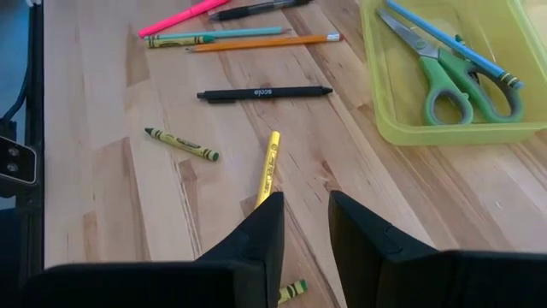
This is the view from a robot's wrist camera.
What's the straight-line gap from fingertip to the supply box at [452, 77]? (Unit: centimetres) 24.4
